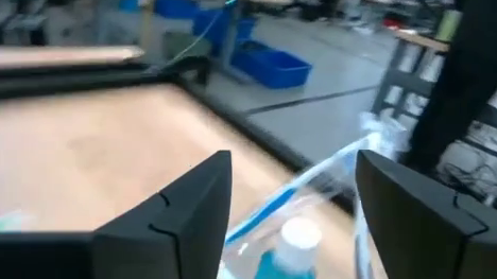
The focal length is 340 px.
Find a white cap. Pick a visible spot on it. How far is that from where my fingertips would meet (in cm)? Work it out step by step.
Where the fingertips would meet: pixel (294, 163), depth ≈ 10.9 cm
White cap: pixel (300, 231), depth ≈ 20.4 cm
Forward = object depth - fingertip depth = 20.4 - 10.9 = 9.5 cm
Right of the fingertips ≈ 1.3 cm
Down from the fingertips ≈ 5.7 cm
Total distance = √(forward² + right² + down²) = √(9.5² + 1.3² + 5.7²) = 11.2 cm
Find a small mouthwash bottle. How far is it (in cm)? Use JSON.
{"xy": [286, 272], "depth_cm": 19.7}
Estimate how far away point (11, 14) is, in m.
1.765
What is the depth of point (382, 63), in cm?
484.5
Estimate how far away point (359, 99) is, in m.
3.459
